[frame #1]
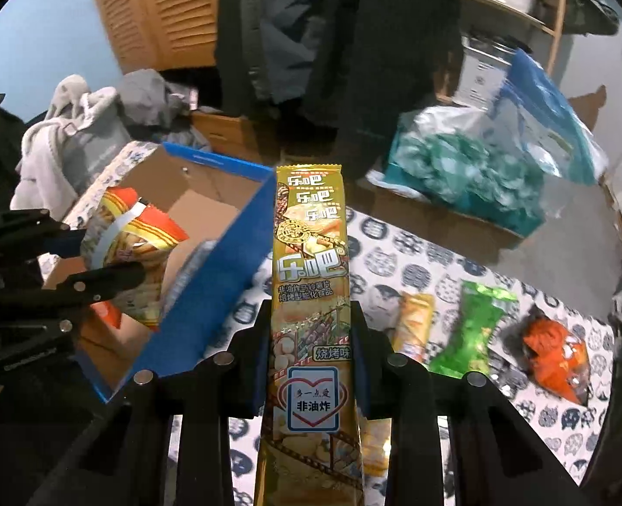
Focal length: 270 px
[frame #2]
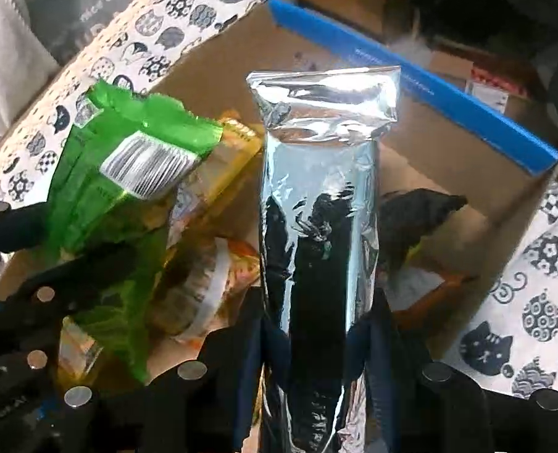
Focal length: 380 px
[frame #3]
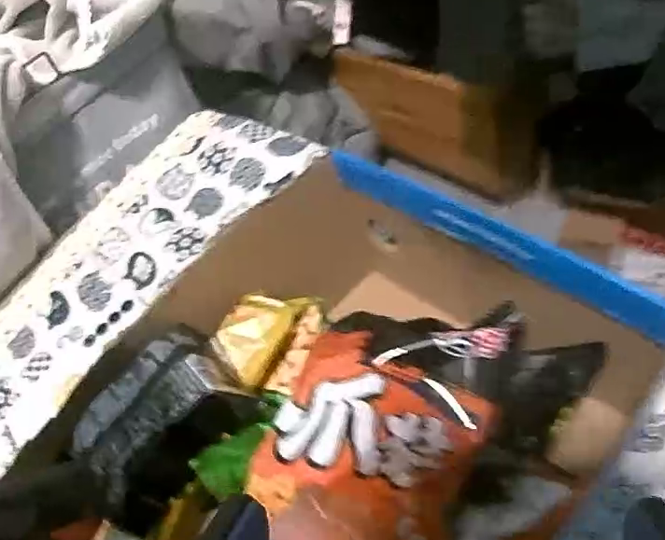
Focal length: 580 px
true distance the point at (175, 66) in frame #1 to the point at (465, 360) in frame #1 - 109.1 cm
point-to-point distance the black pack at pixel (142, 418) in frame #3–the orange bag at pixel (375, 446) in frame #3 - 12.0 cm
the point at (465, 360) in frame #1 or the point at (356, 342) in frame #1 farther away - the point at (465, 360) in frame #1
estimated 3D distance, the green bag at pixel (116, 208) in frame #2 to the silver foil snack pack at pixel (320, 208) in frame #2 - 7.8 cm
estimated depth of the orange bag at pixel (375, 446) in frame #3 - 18.4 cm
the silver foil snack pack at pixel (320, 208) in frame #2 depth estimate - 9.7 cm
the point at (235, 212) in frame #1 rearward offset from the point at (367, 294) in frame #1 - 7.5 cm
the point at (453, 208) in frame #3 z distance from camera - 28.5 cm
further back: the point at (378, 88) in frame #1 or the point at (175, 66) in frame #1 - the point at (175, 66) in frame #1
